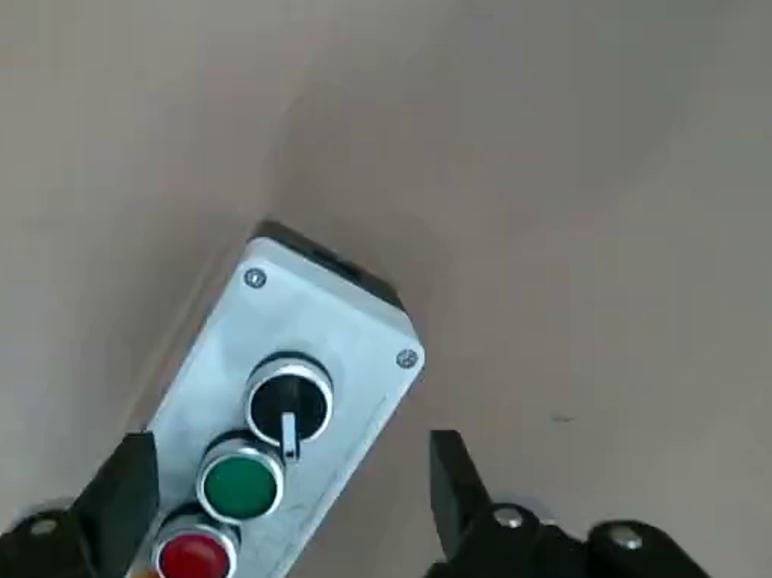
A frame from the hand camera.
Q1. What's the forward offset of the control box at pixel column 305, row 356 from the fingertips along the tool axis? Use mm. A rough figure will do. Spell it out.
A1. thirty-eight millimetres

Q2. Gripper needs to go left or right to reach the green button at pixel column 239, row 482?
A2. left

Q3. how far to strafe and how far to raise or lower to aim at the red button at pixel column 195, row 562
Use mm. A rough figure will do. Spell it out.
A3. left: thirty-seven millimetres / down: fifty-eight millimetres

